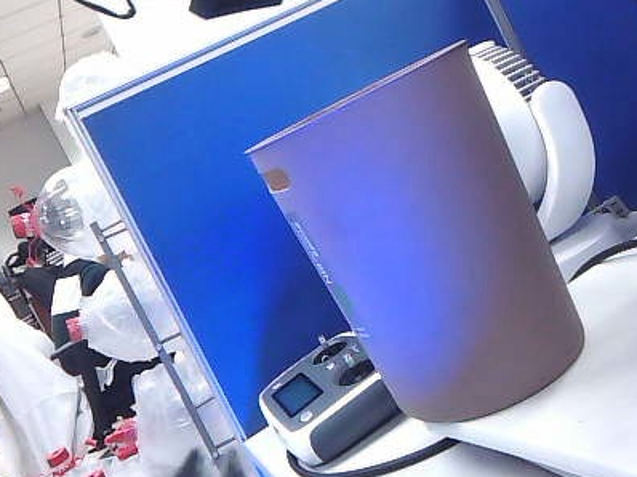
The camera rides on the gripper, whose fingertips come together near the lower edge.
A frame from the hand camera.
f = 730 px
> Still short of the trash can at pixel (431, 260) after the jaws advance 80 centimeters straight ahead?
No.
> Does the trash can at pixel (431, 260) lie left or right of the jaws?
To reach the trash can at pixel (431, 260), the hand has to go right.
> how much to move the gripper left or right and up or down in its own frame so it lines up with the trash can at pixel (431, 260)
To center the trash can at pixel (431, 260) on the tool axis, the gripper moves 11.0 centimeters to the right and 24.3 centimeters down.
